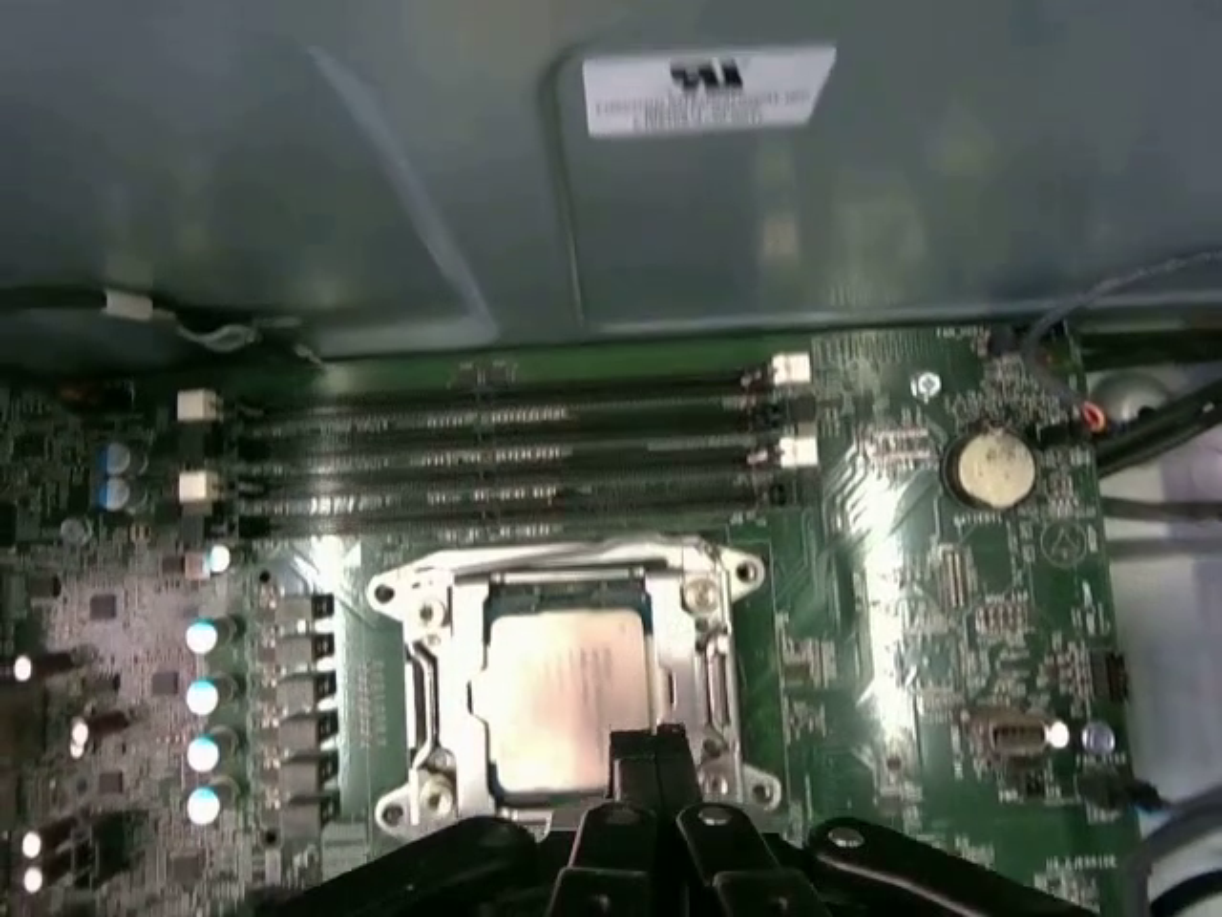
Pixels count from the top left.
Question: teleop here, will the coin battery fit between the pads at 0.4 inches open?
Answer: No.

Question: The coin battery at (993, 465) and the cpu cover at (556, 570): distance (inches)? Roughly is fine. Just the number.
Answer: 5

